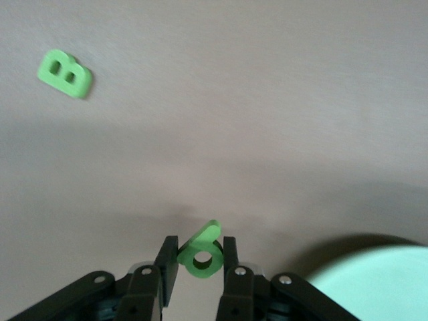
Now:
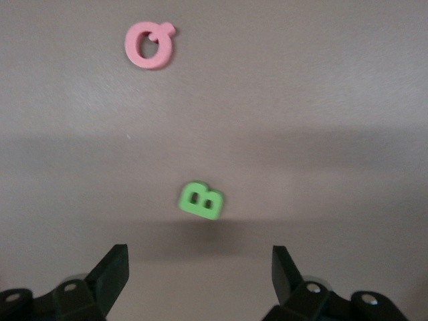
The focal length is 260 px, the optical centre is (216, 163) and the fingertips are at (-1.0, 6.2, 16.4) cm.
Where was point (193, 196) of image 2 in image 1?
[54, 65]
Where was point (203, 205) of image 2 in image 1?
[65, 78]
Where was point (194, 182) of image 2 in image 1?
[59, 50]
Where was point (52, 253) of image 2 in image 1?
out of view
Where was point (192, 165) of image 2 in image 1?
[62, 33]
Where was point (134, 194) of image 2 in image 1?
out of view
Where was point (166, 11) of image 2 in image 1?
out of view
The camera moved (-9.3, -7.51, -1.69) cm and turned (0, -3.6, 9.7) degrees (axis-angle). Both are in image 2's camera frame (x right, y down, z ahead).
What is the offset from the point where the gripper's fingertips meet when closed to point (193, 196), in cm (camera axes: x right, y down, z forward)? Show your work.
In image 1: (54, 65)
Lens distortion: small
Without the rotation = (54, 65) rotated by (0, 3.6, -9.7) degrees = (62, 95)
Shift in x = 62 - 193 = -131 px
Pixels from centre = 62 - 216 = -154 px
Depth = (focal length * move right - pixels from centre * move ahead) / shift = (260 * (-9.3) - (-154) * (-1.69)) / (-131) = (-2418 - 260.26) / (-131) = -2678.26 / (-131) = 20.4 cm
Right of the camera = (x - centre x) * depth / focal length = (193 - 216) * 20.4 / 260 = -1.8 cm
Down from the camera = (y - centre y) * depth / focal length = (196 - 163) * 20.4 / 260 = 2.6 cm
Offset = (right, down, depth) - fingertips = (-1.8, 2.6, 20.4) - (-1.0, 6.2, 16.4) = (-0.8, -3.6, 4.0) cm
Between the fingers? no
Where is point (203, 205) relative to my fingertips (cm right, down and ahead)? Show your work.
In image 1: (65, 78)
Lens distortion: small
Without the rotation = (65, 78) rotated by (0, 3.6, -9.7) degrees = (74, 105)
Shift in x = 74 - 203 = -129 px
Pixels from centre = 74 - 216 = -142 px
Depth = (focal length * move right - pixels from centre * move ahead) / shift = (260 * (-9.3) - (-142) * (-1.69)) / (-129) = (-2418 - 239.98) / (-129) = -2657.98 / (-129) = 20.6 cm
Right of the camera = (x - centre x) * depth / focal length = (203 - 216) * 20.6 / 260 = -1.0 cm
Down from the camera = (y - centre y) * depth / focal length = (205 - 163) * 20.6 / 260 = 3.3 cm
Offset = (right, down, depth) - fingertips = (-1.0, 3.3, 20.6) - (-1.0, 6.2, 16.4) = (0.0, -2.9, 4.2) cm
Between the fingers? no
